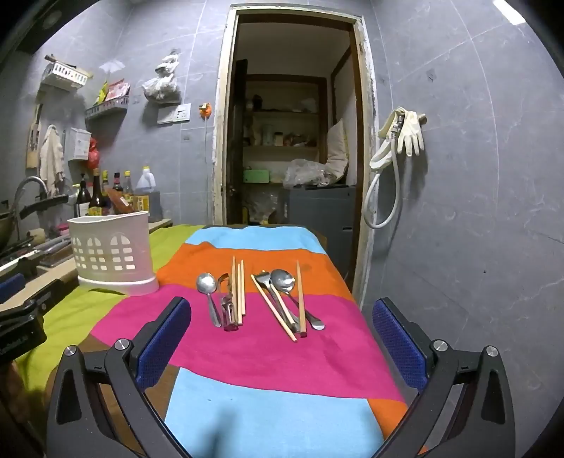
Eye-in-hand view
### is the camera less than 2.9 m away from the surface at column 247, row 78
yes

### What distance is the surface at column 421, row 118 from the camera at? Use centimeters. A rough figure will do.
63 cm

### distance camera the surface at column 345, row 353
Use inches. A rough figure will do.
8 in

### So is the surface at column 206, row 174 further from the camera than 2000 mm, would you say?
no

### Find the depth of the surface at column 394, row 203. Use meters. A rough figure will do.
0.93 m

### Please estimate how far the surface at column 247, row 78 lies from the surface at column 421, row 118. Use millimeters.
1935 mm

